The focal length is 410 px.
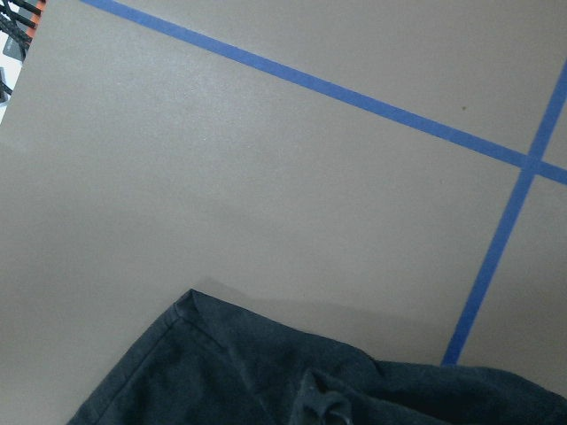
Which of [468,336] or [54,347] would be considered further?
[54,347]

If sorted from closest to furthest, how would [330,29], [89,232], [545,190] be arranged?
1. [545,190]
2. [330,29]
3. [89,232]

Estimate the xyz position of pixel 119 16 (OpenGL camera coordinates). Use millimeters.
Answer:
(-135, 159, -334)

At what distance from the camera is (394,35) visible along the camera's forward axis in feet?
0.994

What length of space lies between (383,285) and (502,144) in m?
0.131

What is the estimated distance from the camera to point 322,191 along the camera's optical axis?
1.005ft

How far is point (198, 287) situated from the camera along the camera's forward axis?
316 mm

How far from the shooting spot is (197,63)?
1.060 ft

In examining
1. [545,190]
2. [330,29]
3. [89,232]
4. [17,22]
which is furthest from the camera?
[17,22]

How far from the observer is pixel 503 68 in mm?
292

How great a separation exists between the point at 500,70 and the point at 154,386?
1.137 feet

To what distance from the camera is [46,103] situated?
0.340 m

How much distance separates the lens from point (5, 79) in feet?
1.454

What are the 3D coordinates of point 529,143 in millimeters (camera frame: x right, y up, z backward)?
(172, 47, -288)

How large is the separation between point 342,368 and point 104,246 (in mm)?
205

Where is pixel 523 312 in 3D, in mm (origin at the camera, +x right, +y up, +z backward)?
(166, -70, -284)

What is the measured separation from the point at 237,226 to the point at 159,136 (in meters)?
0.096

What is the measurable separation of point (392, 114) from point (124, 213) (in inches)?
8.68

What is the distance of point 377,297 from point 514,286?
94mm

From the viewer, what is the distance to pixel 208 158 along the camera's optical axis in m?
0.319

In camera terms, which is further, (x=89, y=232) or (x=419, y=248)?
(x=89, y=232)

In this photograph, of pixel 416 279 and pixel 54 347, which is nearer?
pixel 416 279

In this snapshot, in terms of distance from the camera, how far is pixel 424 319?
292 mm
